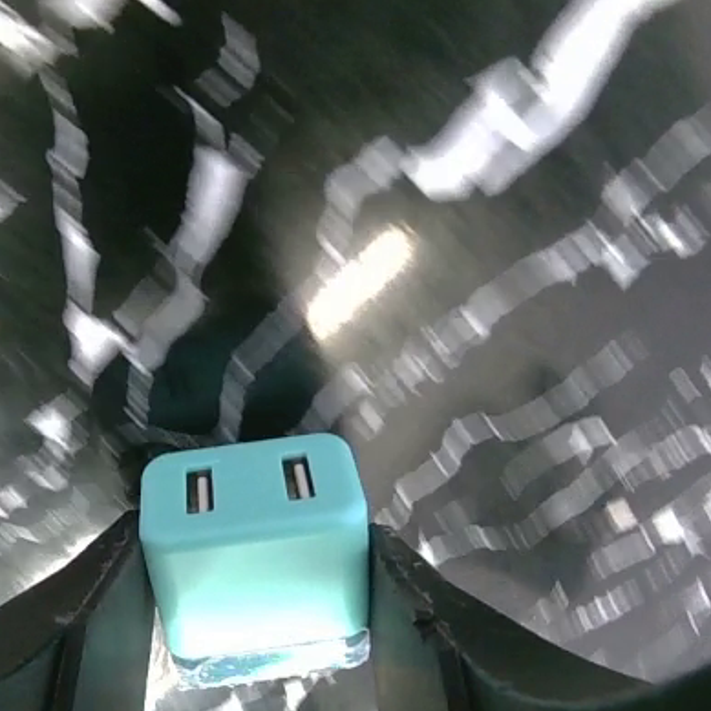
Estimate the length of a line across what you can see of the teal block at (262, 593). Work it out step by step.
True span: about 4.7 cm
Opposite edges: (242, 443), (274, 676)
Apparent span = sqrt((274 - 242)^2 + (676 - 443)^2) = 235 px
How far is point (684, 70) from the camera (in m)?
0.116
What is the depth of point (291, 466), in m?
0.134
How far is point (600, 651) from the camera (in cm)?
25.1
